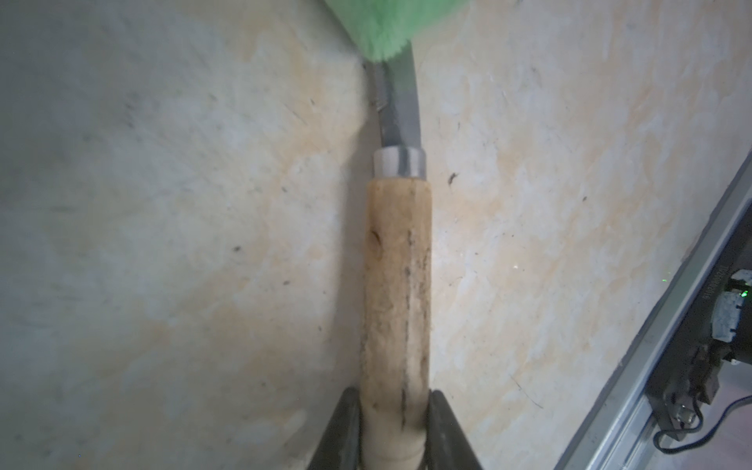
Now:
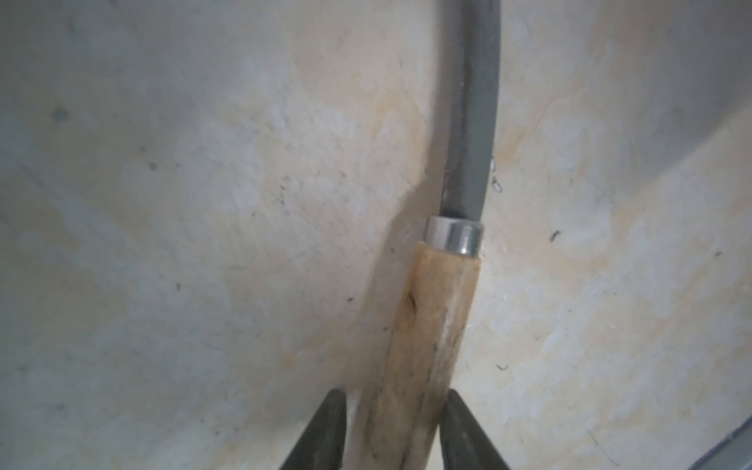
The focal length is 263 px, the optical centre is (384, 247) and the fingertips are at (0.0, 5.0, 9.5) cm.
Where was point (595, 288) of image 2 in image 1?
[494, 230]
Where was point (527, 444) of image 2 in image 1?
[458, 399]
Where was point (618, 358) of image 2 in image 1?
[525, 299]
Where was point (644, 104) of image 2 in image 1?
[508, 60]
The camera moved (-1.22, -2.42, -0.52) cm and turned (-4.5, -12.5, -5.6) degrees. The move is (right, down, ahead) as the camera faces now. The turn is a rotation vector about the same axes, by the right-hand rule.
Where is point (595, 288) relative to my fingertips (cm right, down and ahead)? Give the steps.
Match in image 1: (494, 230)
Lens distortion: small
Corrected for the turn = (494, 230) rotated by (4.5, 12.5, 5.6) degrees = (573, 221)
Parallax in y = 221 − 288 = -67 px
Pixels from centre = 221 − 247 = -26 px
Depth = (focal length × move down − pixels from centre × move ahead) ÷ parallax = (263 × (-2.42) − (-26) × (-0.52)) ÷ (-67) = (-636.46 − 13.52) ÷ (-67) = -649.98 ÷ (-67) = 9.7 cm
Right of the camera = (x − centre x) × depth ÷ focal length = (595 − 384) × 9.7 ÷ 263 = 7.8 cm
Down from the camera = (y − centre y) × depth ÷ focal length = (288 − 247) × 9.7 ÷ 263 = 1.5 cm
From the fingertips = (right, down, depth) − fingertips = (7.8, 1.5, 9.7) − (0.0, 5.0, 9.5) = (7.8, -3.5, 0.2) cm
Is that point where the fingertips would close? no
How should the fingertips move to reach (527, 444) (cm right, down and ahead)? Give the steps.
Match in image 1: (458, 399)
Lens distortion: small
Corrected for the turn = (458, 399) rotated by (4.5, 12.5, 5.6) degrees = (505, 393)
Parallax in y = 393 − 444 = -51 px
Pixels from centre = 393 − 247 = 146 px
Depth = (focal length × move down − pixels from centre × move ahead) ÷ parallax = (263 × (-2.42) − 146 × (-0.52)) ÷ (-51) = (-636.46 − (-75.92)) ÷ (-51) = -560.54 ÷ (-51) = 11.0 cm
Right of the camera ≈ 6.0 cm
Down from the camera ≈ 7.7 cm
From the fingertips = (right, down, depth) − fingertips = (6.0, 7.7, 11.0) − (0.0, 5.0, 9.5) = (6.0, 2.7, 1.5) cm
Is that point where the fingertips would close? no
